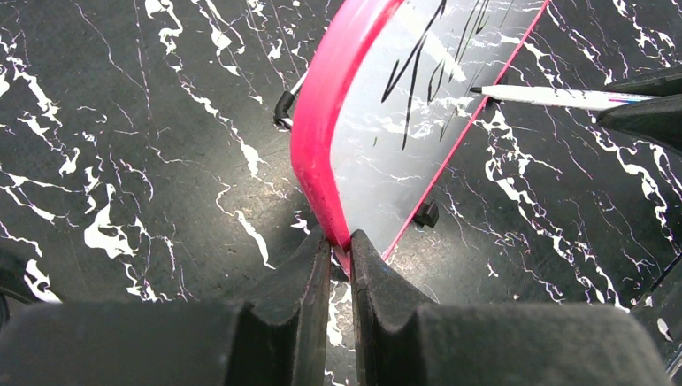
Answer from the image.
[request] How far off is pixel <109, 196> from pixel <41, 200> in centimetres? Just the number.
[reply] 4.6
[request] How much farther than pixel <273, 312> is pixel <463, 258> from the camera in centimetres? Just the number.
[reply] 28.3
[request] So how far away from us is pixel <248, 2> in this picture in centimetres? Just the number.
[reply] 34.4
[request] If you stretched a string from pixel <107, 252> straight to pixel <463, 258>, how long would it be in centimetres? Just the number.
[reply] 29.7
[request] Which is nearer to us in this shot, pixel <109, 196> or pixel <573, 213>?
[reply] pixel <109, 196>
